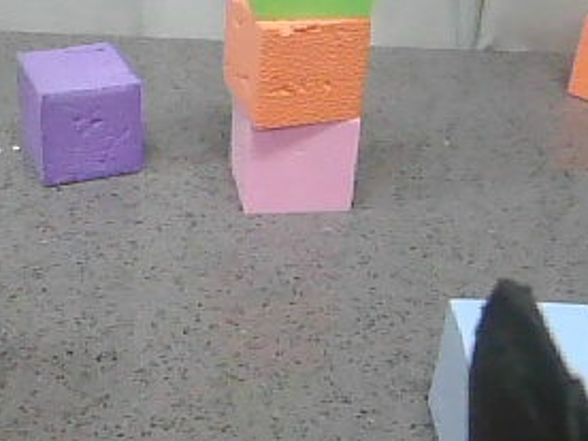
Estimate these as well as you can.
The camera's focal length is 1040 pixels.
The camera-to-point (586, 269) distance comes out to fifty-eight centimetres.
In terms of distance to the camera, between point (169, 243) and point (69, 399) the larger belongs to point (169, 243).
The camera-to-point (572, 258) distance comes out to fifty-eight centimetres.
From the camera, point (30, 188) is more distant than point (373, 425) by fourteen centimetres.
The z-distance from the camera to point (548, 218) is sixty-two centimetres.
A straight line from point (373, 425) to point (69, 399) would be thirteen centimetres long.
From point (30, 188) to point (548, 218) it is thirty centimetres.
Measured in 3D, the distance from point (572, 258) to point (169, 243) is twenty-two centimetres.
